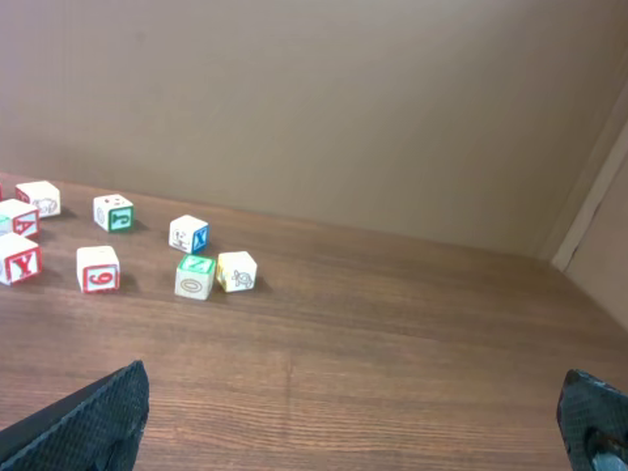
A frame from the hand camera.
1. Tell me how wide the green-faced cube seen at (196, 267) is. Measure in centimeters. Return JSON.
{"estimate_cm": 3.3}
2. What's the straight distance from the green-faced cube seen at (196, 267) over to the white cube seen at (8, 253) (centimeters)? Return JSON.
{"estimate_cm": 15.1}
